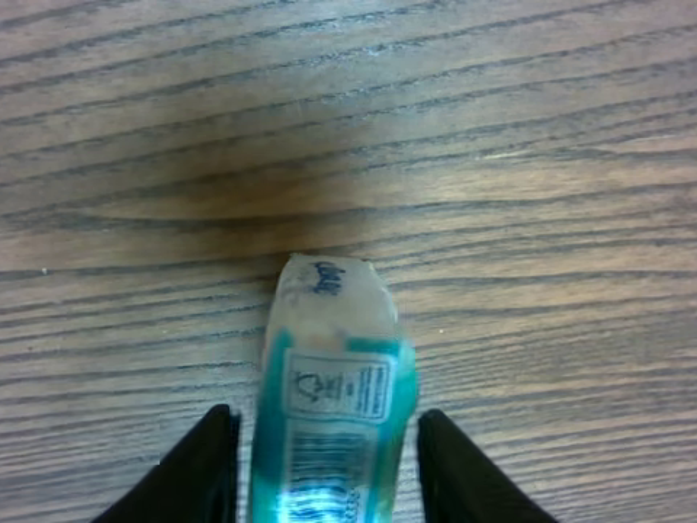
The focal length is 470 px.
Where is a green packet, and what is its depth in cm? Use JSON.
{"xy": [337, 398], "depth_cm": 7.5}
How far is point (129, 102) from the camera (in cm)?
11.2
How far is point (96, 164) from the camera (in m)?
0.114
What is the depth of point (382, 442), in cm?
7.7
